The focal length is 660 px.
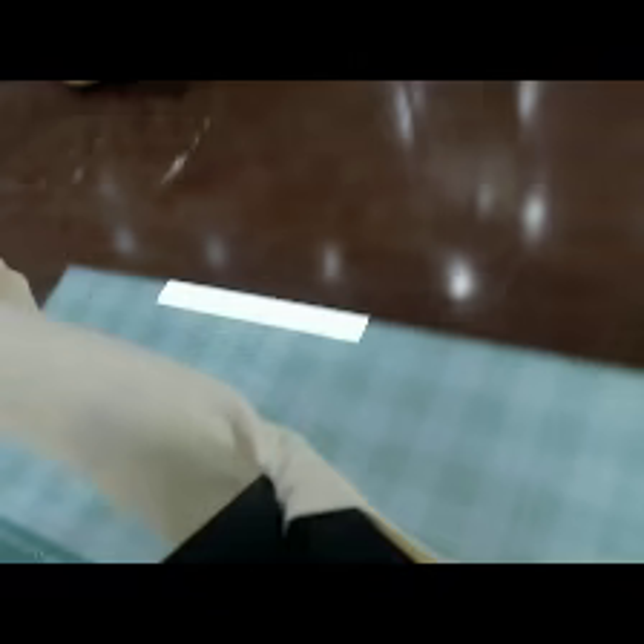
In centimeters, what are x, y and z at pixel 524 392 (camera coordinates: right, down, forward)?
(25.8, 3.7, 69.4)

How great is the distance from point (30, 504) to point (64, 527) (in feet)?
0.222

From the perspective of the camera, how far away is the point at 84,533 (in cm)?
77.0

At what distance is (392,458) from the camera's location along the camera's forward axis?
2.289ft

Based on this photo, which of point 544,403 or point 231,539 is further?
point 544,403

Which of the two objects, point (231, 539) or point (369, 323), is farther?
point (369, 323)

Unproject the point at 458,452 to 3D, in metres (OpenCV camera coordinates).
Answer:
(0.185, 0.098, 0.680)

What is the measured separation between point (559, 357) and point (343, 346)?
0.788ft

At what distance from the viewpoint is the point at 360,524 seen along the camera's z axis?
0.150 metres

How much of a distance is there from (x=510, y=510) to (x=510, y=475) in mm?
35

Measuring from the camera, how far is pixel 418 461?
0.688 metres

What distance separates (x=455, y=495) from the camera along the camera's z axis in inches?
25.91

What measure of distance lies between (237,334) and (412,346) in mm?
231

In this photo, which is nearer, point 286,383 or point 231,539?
point 231,539

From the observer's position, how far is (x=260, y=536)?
144mm

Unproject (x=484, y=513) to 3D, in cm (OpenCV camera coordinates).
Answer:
(19.9, 15.1, 64.1)

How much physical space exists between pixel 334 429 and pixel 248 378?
139mm

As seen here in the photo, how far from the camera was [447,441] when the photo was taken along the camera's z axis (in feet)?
2.264

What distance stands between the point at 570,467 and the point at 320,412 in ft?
0.870

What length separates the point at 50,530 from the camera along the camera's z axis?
789 mm

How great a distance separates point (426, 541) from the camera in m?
0.640
